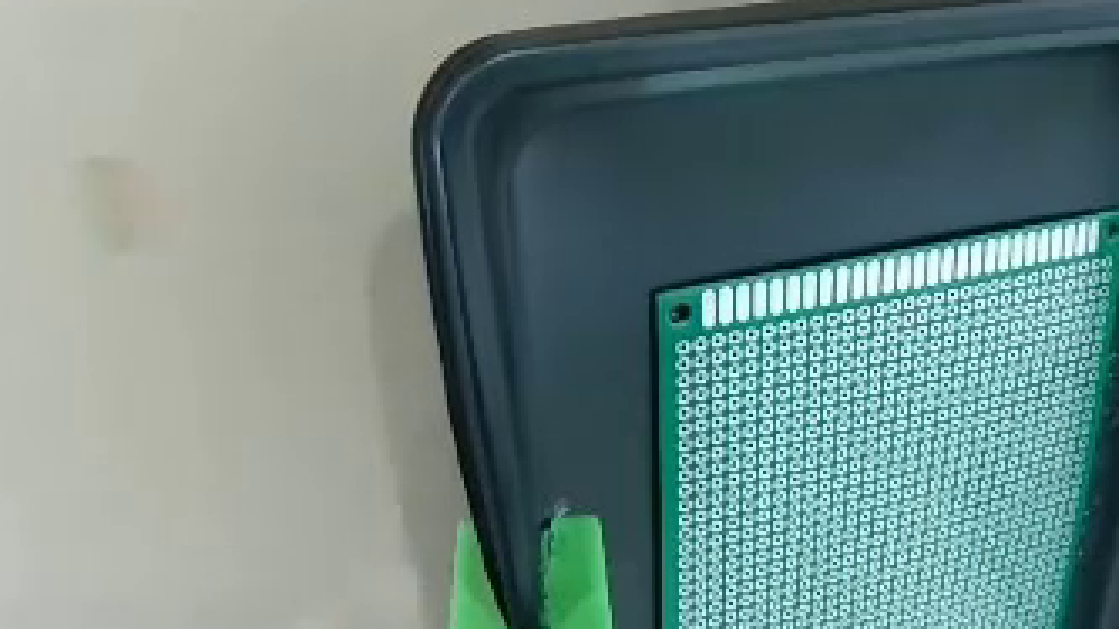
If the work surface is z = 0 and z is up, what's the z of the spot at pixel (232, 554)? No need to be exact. 0 inches
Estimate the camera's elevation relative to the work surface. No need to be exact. 5 inches
